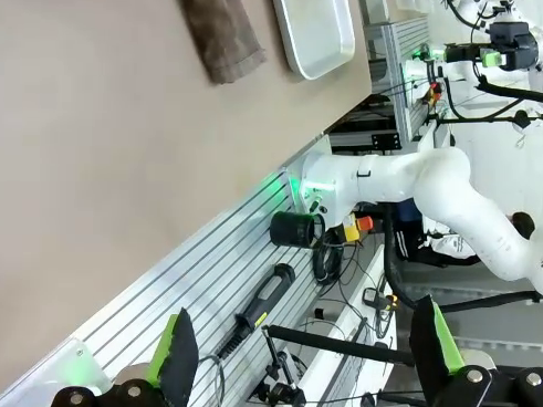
Depth estimate for the surface at (280, 137), please. In centimetres, please. Tell me briefly.
Around 64.8 centimeters.

I want to know how far the surface at (63, 324) is from the camera. In centimetres, please. Answer in a sentence.
The surface at (63, 324) sits about 34.3 centimeters away.

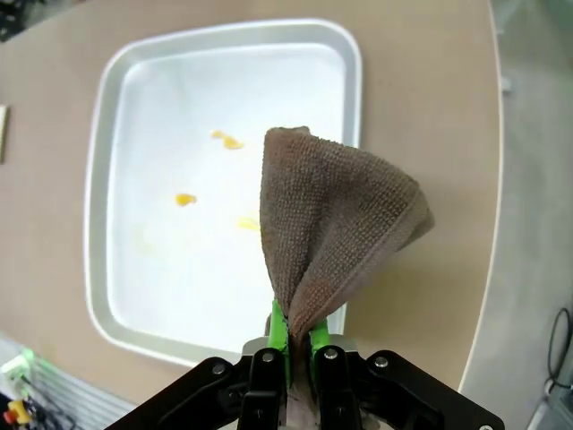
Depth estimate for the surface at (541, 115), please. In centimetres, please. Tell me briefly.
Around 82.0 centimeters.

I want to know how far the surface at (245, 184) is from the camera. In centimetres, please. Answer in a sentence.
The surface at (245, 184) sits about 31.8 centimeters away.

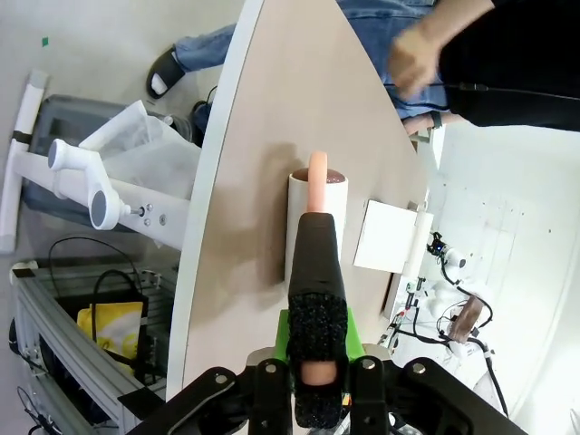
Depth estimate for the surface at (338, 30), please. In centimetres, please. Tell me briefly.
Around 27.1 centimeters.

I want to know how far the surface at (63, 323) is from the camera. In centimetres, please. Answer in a sentence.
The surface at (63, 323) sits about 53.3 centimeters away.

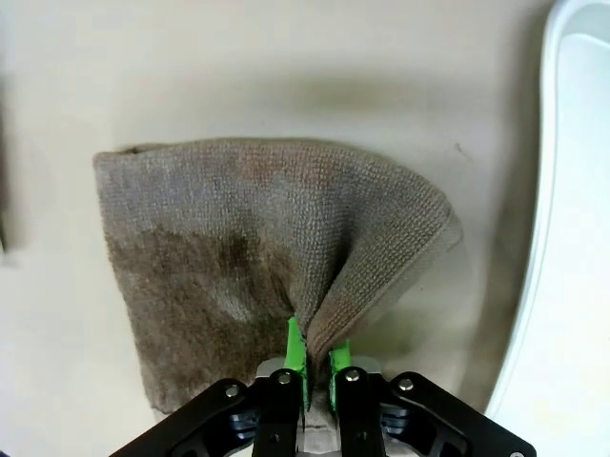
Depth estimate for the surface at (139, 67), please. In centimetres, please. Tell me briefly.
Around 13.0 centimeters.

I want to know how far the surface at (368, 89) is from the camera. In centimetres, please. Answer in a sentence.
The surface at (368, 89) sits about 12.6 centimeters away.

